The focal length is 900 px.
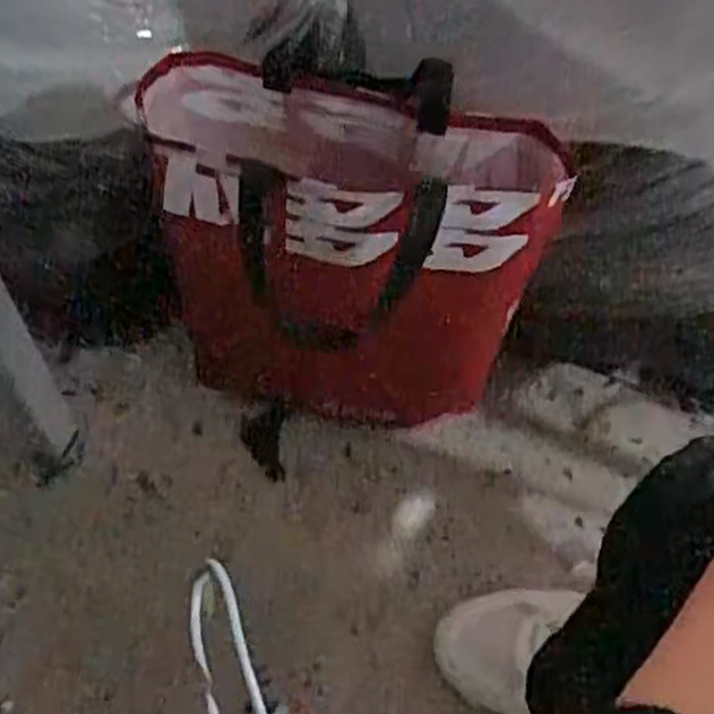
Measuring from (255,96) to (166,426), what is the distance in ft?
1.151

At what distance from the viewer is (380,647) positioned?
781mm

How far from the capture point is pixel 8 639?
81.2 cm

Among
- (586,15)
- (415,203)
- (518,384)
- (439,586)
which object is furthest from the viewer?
(518,384)

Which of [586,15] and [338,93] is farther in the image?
[338,93]

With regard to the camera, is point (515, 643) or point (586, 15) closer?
point (586, 15)

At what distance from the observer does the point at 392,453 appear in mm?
860

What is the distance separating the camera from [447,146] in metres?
0.724

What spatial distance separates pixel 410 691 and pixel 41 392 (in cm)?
44.9

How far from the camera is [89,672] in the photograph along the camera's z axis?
2.623 feet

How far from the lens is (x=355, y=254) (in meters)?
0.707

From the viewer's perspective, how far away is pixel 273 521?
2.785 feet

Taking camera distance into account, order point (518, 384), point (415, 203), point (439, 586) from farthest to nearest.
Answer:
point (518, 384) > point (439, 586) > point (415, 203)

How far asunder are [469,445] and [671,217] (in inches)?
11.25

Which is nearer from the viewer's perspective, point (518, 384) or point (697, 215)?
point (697, 215)

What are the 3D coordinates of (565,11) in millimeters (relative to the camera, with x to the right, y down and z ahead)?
(125, -206, 536)

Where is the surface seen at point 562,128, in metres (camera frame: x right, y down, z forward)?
(0.161, -0.179, 0.700)

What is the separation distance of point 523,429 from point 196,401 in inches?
12.80

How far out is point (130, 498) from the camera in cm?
86.8

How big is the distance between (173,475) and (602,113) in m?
0.514

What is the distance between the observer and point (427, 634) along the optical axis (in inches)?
30.84

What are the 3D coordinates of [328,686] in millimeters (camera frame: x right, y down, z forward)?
(-24, 276, 757)

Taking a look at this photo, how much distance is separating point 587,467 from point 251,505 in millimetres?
328
